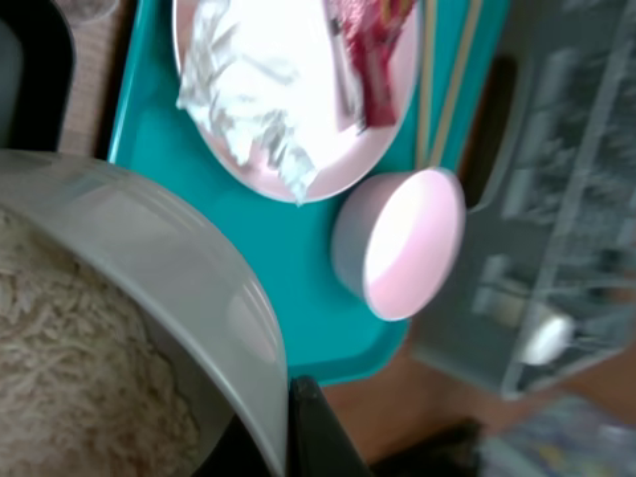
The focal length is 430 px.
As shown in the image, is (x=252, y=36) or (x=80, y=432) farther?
(x=252, y=36)

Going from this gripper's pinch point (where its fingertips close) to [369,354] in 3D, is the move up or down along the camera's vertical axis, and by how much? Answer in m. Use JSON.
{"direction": "down", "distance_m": 0.076}

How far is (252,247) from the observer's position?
0.283m

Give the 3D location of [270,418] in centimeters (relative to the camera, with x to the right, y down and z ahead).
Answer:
(-0.7, 2.8, 6.7)

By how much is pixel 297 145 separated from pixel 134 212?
0.207 metres

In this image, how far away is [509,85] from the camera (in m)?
0.423

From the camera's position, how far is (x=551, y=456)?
0.944 metres

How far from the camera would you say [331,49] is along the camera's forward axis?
276mm

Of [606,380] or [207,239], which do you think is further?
[606,380]

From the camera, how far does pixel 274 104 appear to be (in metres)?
0.257

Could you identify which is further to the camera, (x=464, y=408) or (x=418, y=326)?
(x=464, y=408)

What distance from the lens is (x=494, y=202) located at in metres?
0.426

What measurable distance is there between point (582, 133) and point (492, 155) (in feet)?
0.248

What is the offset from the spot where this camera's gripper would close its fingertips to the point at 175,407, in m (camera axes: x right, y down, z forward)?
(-0.028, 0.009, 0.012)

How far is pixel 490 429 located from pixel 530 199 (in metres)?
0.479

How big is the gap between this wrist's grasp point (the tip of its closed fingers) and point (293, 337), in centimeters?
24.4

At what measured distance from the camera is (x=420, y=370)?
1.630 feet

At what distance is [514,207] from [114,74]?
357mm

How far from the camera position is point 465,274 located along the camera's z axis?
0.441 m

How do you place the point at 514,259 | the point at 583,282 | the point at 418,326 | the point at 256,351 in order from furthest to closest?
the point at 583,282 → the point at 418,326 → the point at 514,259 → the point at 256,351

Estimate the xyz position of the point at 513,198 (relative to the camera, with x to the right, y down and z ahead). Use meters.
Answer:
(0.182, -0.038, 0.416)

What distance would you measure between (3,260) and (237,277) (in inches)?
2.17

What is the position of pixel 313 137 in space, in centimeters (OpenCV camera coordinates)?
(-0.3, -6.7, 28.4)

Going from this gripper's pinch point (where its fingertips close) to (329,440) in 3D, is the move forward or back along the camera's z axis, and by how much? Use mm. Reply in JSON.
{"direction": "back", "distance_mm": 31}

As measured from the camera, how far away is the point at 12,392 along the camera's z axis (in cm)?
10.0

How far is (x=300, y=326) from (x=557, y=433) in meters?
0.865

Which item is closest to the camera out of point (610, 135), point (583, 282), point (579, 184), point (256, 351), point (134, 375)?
point (256, 351)
